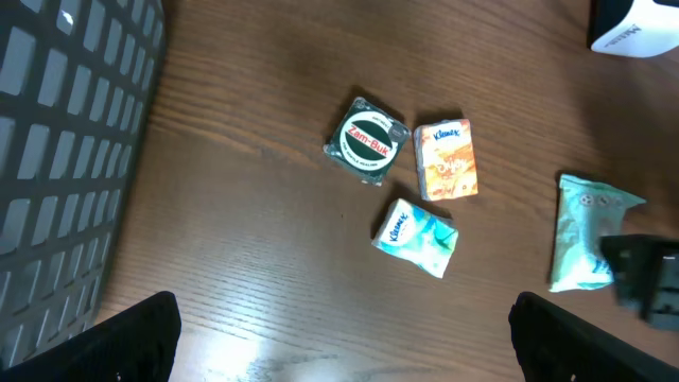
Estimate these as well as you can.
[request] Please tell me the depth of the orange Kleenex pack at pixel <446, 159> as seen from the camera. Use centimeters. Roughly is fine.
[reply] 33 cm
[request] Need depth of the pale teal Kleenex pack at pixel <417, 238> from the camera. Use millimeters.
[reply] 322 mm
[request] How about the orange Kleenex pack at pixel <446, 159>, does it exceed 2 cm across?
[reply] yep
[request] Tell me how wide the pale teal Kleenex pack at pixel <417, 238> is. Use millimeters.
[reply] 51 mm
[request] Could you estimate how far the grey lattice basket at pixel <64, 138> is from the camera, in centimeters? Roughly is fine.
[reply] 18 cm
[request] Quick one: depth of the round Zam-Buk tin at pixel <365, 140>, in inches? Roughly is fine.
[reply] 13 in
